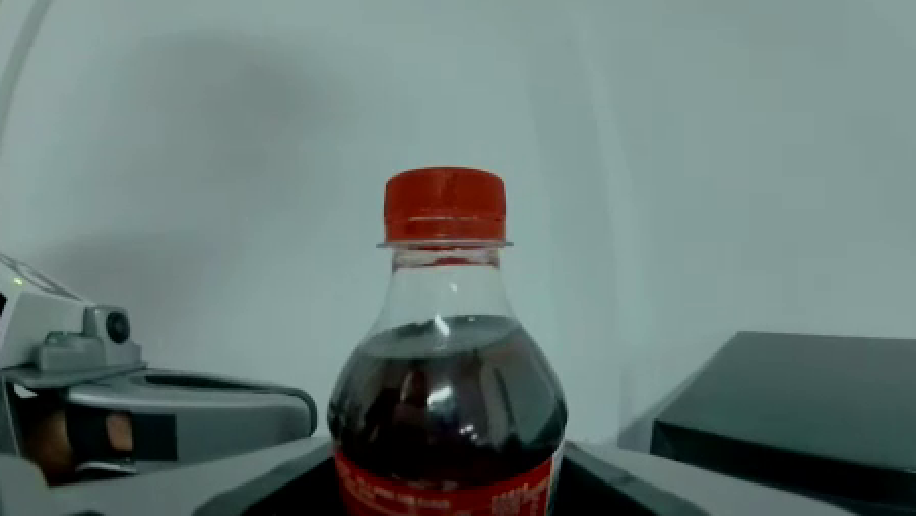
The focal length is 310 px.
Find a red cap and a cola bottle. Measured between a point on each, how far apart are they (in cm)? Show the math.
Red cap: at (437, 204), depth ~ 6.2 cm
Cola bottle: at (445, 413), depth ~ 5.4 cm
Gap in the image plane ~ 4.1 cm
Depth gap = 6.2 - 5.4 = 0.8 cm
Total distance = sqrt(gap in the image plane**2 + depth gap**2) = sqrt(4.1**2 + 0.8**2) = 4.2 cm
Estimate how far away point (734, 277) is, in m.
0.359
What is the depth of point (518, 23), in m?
0.560
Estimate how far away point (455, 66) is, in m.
0.480
